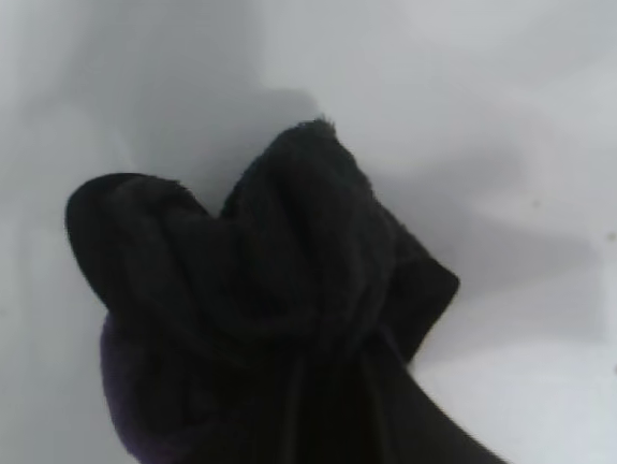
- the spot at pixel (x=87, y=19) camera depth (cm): 15.5
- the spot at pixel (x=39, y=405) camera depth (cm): 15.2
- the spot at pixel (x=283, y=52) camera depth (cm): 15.2
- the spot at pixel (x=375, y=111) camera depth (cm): 15.0
